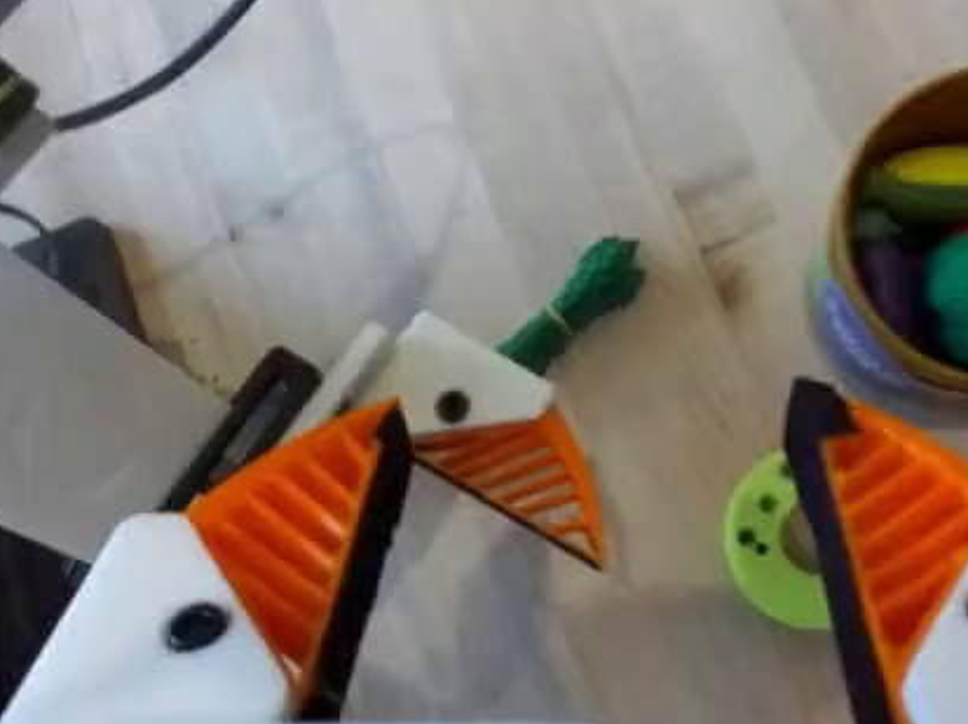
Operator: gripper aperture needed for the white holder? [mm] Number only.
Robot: 41
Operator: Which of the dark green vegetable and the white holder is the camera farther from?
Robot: dark green vegetable
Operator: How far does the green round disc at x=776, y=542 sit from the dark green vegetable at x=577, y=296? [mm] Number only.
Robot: 153
